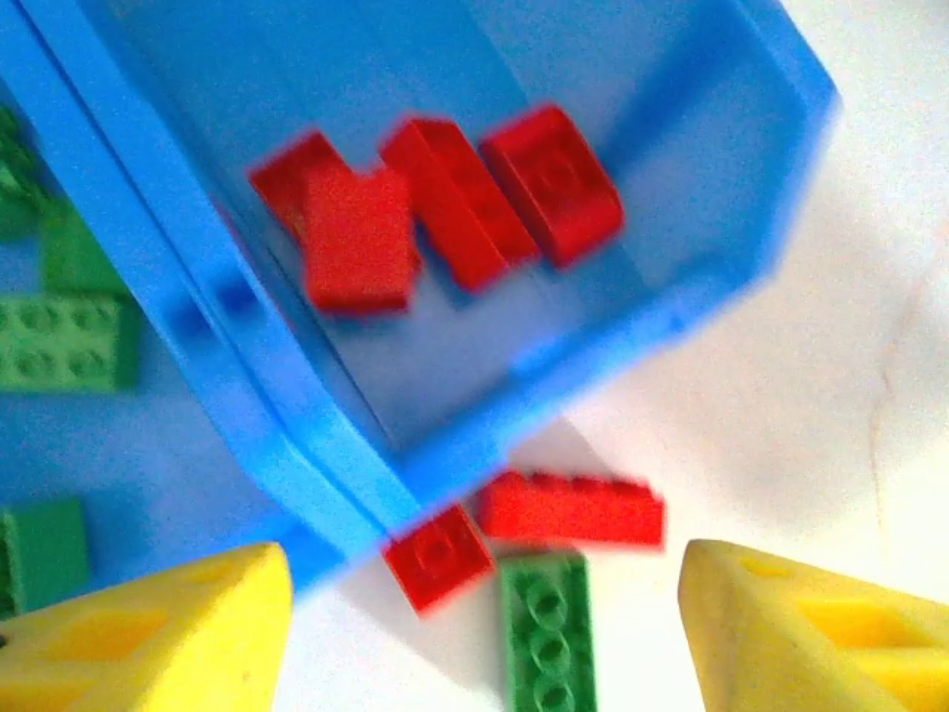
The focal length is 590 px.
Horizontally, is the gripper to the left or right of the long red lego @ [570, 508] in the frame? left
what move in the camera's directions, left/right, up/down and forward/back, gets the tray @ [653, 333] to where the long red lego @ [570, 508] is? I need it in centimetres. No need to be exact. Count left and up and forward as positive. +2, -6, +1
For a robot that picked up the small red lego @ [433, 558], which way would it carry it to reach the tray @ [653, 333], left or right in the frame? right
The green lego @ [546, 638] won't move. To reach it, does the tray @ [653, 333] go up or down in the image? down
